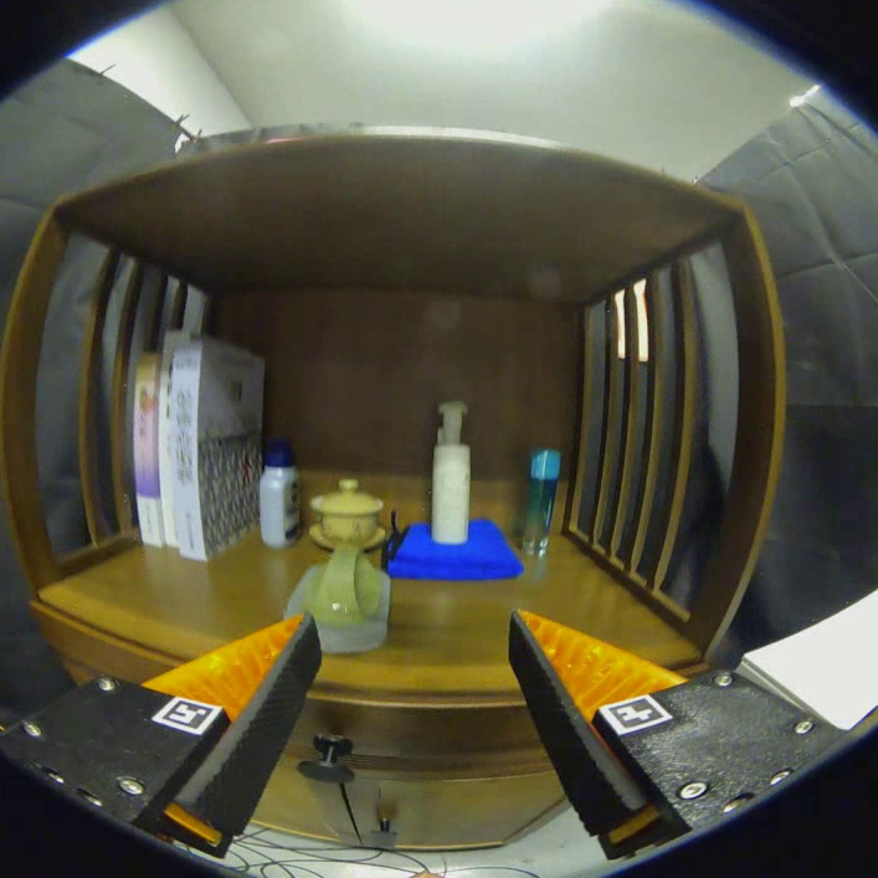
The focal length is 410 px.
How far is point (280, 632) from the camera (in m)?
0.127
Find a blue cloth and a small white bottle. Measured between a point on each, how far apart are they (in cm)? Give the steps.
Blue cloth: at (482, 559), depth ≈ 38.7 cm
Small white bottle: at (278, 484), depth ≈ 41.1 cm
Offset in the image plane ≈ 22.6 cm
Depth offset = 41.1 - 38.7 = 2.4 cm
Straight-line distance = sqrt(offset in the image plane^2 + depth offset^2) = sqrt(22.6^2 + 2.4^2) = 22.7 cm
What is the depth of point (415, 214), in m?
0.276
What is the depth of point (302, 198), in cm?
24.5
